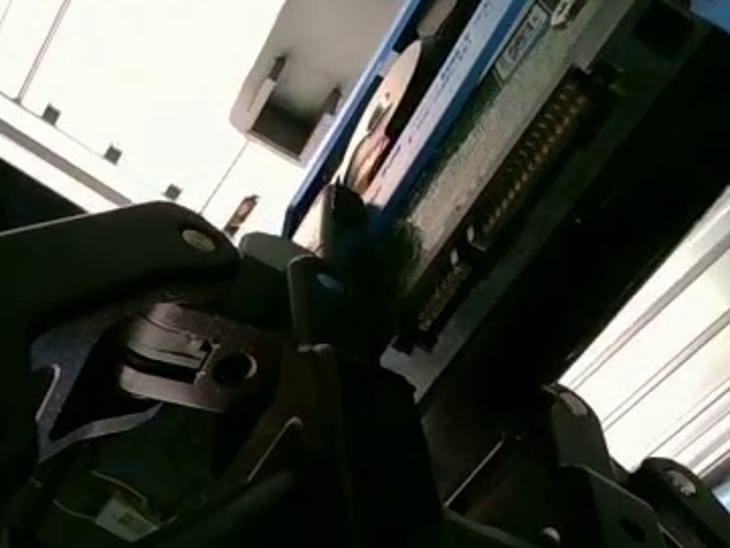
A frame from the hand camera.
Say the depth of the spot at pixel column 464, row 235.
5.0 in
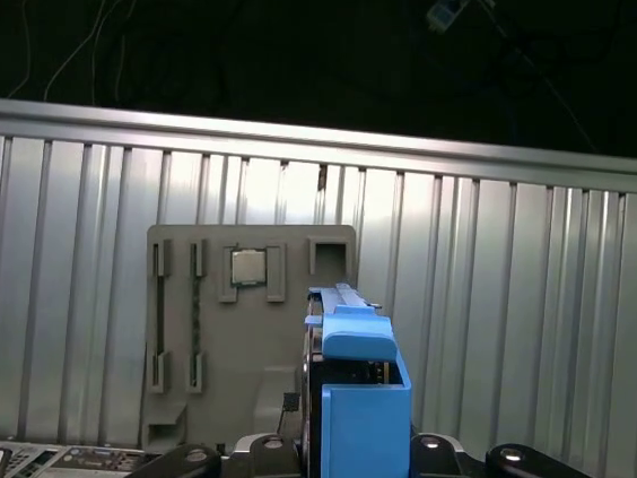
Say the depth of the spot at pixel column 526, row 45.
52.1 in
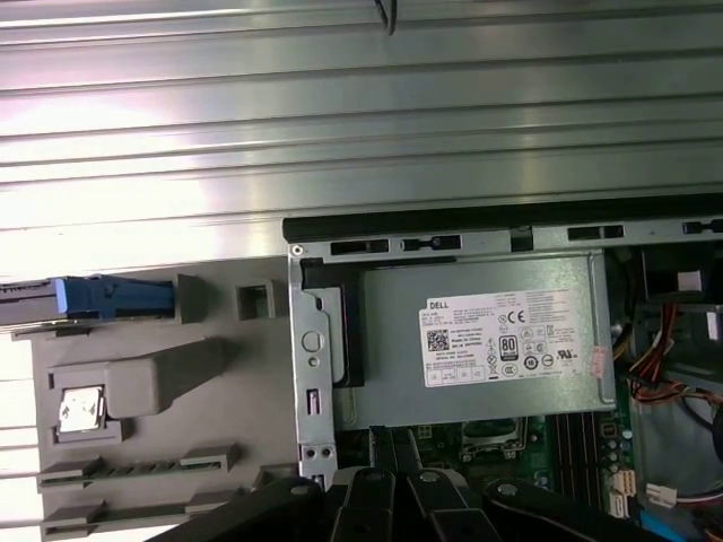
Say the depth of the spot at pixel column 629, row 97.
15.3 in
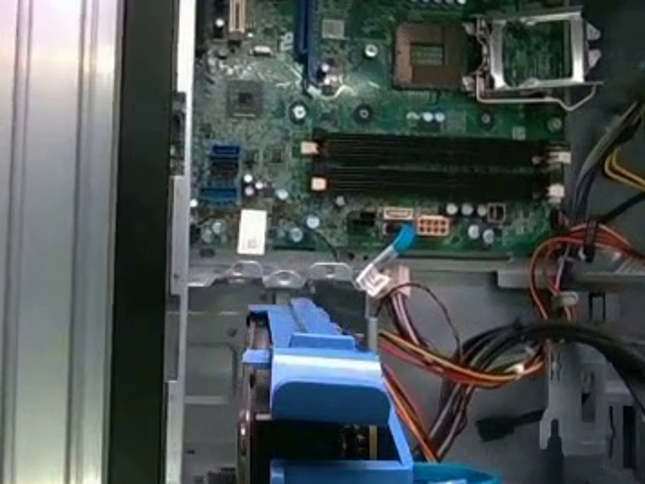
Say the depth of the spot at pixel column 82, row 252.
16.6 in
